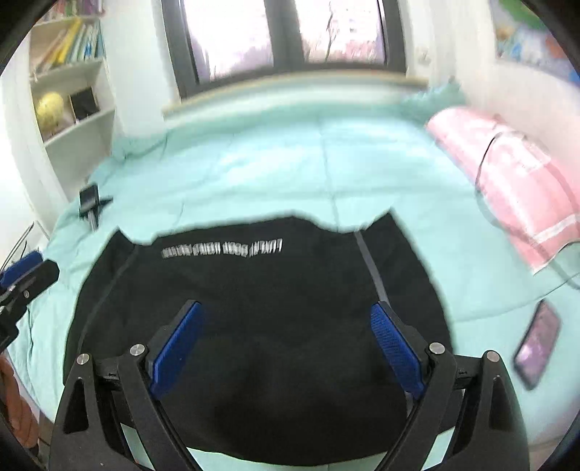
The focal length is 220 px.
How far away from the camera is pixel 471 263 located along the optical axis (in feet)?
0.942

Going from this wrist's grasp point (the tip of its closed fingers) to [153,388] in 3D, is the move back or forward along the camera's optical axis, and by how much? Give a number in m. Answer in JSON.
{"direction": "back", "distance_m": 0.076}

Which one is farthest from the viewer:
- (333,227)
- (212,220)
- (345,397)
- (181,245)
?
(212,220)

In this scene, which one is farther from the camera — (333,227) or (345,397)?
(333,227)

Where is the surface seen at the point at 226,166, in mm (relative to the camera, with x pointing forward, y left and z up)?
(668, 199, 236)

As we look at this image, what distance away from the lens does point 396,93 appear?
83.2 centimetres

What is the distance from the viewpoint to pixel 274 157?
67.3 centimetres

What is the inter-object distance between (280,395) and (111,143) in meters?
1.584

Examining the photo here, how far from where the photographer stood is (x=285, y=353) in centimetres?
18.4

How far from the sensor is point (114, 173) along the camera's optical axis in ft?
2.793

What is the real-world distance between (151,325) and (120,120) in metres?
1.373

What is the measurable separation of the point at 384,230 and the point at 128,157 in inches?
50.46

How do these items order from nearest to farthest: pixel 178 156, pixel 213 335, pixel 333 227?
1. pixel 213 335
2. pixel 333 227
3. pixel 178 156

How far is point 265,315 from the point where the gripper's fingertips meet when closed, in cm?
9.5

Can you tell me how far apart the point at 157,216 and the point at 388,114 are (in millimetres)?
991

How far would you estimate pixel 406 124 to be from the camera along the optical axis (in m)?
0.760

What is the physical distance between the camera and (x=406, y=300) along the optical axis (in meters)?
0.208

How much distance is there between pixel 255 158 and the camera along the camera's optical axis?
0.685 m

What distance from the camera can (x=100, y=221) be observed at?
0.577 metres

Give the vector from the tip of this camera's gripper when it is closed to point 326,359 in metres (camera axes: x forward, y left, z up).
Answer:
(0.048, -0.032, -0.070)

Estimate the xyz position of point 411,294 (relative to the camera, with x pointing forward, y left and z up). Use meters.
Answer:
(0.212, -0.133, -0.058)

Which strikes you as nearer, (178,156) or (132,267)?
(132,267)

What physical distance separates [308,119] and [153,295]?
0.908 meters

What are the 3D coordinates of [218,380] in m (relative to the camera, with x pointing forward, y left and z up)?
(0.163, 0.063, -0.124)

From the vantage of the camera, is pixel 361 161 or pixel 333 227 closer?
pixel 333 227

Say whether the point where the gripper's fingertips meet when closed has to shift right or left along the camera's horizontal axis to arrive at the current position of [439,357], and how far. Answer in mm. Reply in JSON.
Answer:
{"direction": "right", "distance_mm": 55}

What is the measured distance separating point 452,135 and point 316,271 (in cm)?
73.1
